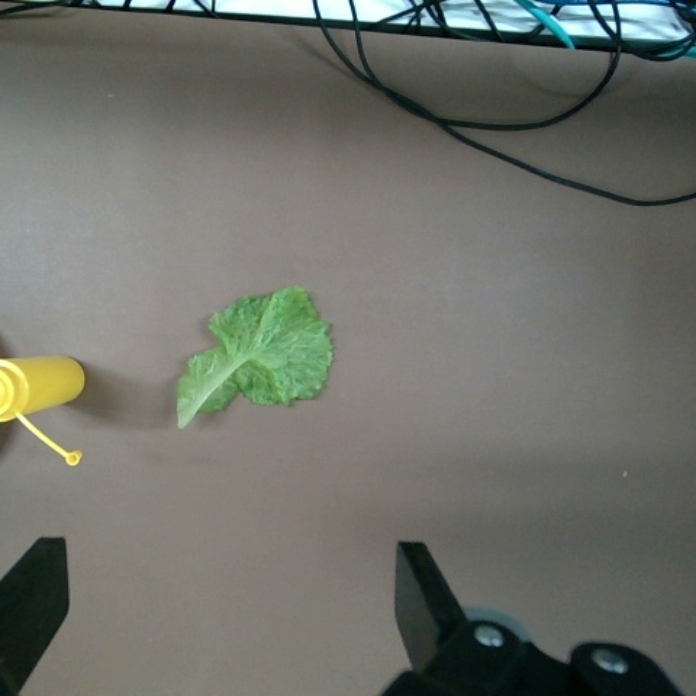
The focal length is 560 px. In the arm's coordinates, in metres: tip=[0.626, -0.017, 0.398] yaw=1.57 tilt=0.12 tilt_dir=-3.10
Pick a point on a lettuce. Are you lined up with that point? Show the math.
Lettuce: pixel (258, 355)
Where the gripper would land: (261, 411)
Offset right in the picture: about -0.001 m
Offset up in the picture: about 0.056 m
Picture right, in the arm's axes = (cos(yaw), sin(yaw)) = (cos(1.57), sin(1.57)) = (0.001, 1.000)
Picture up, in the arm's axes = (-sin(yaw), cos(yaw)) = (-1.000, 0.001)
Move = offset right * picture right + offset up * picture up = -0.001 * (0.001, 1.000) + 0.056 * (-1.000, 0.001) = (-0.056, -0.001) m
New position = tip + move = (0.626, -0.017) + (-0.056, -0.001) = (0.570, -0.018) m
Length of the move = sqrt((-0.056)^2 + (-0.001)^2) = 0.056 m
Lined up (within 0.02 m)? 0.056 >= 0.02, so no
